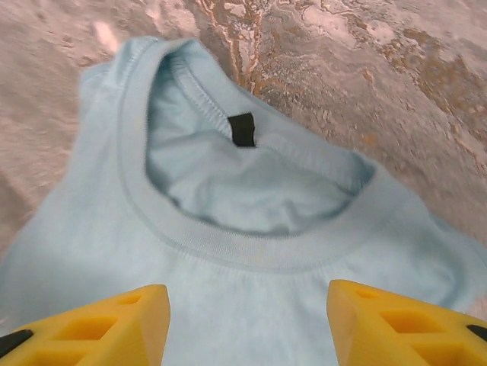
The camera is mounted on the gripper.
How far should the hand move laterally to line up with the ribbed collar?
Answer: 0.9 centimetres left.
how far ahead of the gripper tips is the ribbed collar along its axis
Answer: 6.5 centimetres.
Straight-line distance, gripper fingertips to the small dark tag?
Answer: 9.6 centimetres.
